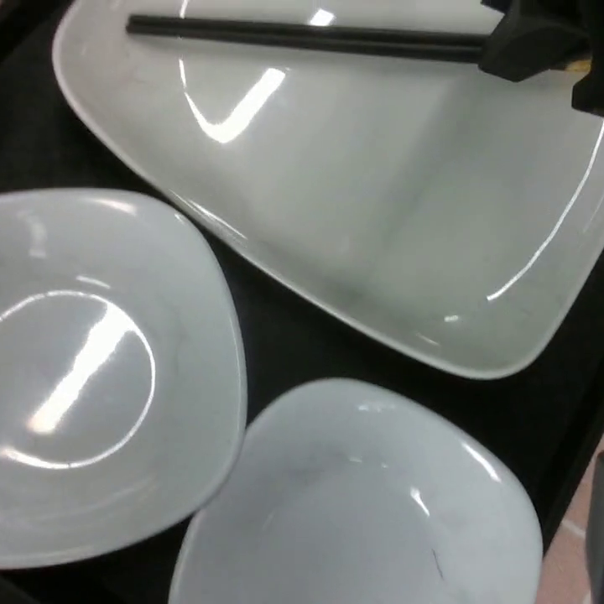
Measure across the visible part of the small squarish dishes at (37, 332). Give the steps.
Actual size ≈ 13.0 cm
Edge pixels: (22, 192), (63, 563)
Size in the image = √((63 - 22)² + (563 - 192)²) = 373 px
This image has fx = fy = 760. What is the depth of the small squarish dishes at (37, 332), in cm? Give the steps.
Distance from the camera = focal length × actual size / size in the image = 760 × 13.0 / 373 = 26.5 cm
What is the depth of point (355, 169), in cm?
33.7
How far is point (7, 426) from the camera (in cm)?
27.2
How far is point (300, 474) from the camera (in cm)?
29.6
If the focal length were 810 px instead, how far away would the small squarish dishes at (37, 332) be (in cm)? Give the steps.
Distance from the camera = focal length × actual size / size in the image = 810 × 13.0 / 373 = 28.2 cm
